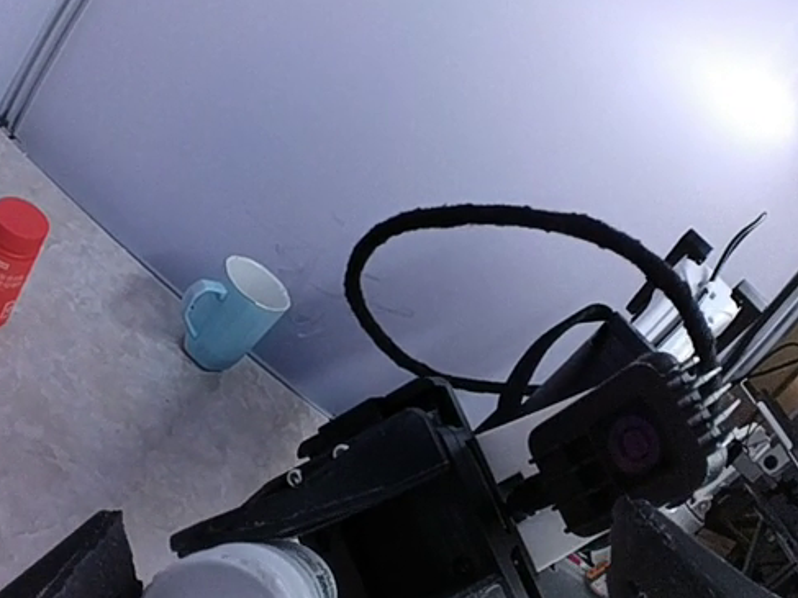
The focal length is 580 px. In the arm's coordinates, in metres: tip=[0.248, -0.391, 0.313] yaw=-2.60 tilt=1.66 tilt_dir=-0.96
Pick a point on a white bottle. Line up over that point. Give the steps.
White bottle: pixel (236, 597)
Spot straight below the gripper: (306, 597)
Offset right in the image ≈ -0.015 m
Offset up in the image ≈ -0.007 m
Image right, in the arm's axes = (cos(yaw), sin(yaw)) = (cos(-2.60), sin(-2.60)) = (-0.857, -0.516)
Image up, in the arm's axes = (-sin(yaw), cos(yaw)) = (0.516, -0.857)
Move = offset right × image right + offset up × image up = -0.015 × (-0.857, -0.516) + (-0.007) × (0.516, -0.857) = (0.009, 0.014) m
Goal = tip + move = (0.248, -0.391) + (0.009, 0.014) = (0.257, -0.377) m
Distance to move = √(0.009² + 0.014²) = 0.017 m
Already lined up (within 0.02 m)? 0.017 < 0.02, so yes
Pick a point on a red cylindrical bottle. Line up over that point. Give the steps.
Red cylindrical bottle: pixel (13, 233)
Spot straight below the gripper: (306, 597)
Offset right in the image ≈ -0.194 m
Offset up in the image ≈ 0.301 m
Image right, in the arm's axes = (cos(yaw), sin(yaw)) = (cos(-2.60), sin(-2.60)) = (-0.857, -0.516)
Image up, in the arm's axes = (-sin(yaw), cos(yaw)) = (0.516, -0.857)
Move = offset right × image right + offset up × image up = -0.194 × (-0.857, -0.516) + 0.301 × (0.516, -0.857) = (0.322, -0.158) m
Goal = tip + move = (0.248, -0.391) + (0.322, -0.158) = (0.570, -0.549) m
Distance to move = √(0.322² + (-0.158)²) = 0.359 m
Already lined up (within 0.02 m)? 0.359 ≥ 0.02, so no
